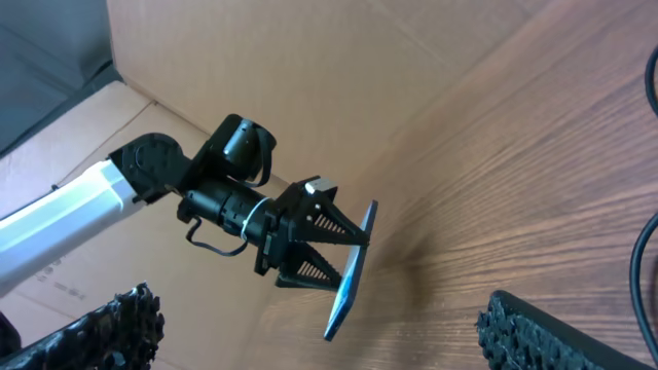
> Please estimate how far point column 526, row 215 lies from point column 245, row 150. (Unit: m)
0.296 m
> What's the spatial distance between point column 355, row 336 and point column 42, row 349, in m?
0.445 m
> How far does point column 529, row 128 lie from the point of view of this shot, in m?
0.368 m
> how about point column 42, row 349, is it farther than 0.15 m from the camera
Write 1 for yes and 0 for no.
0
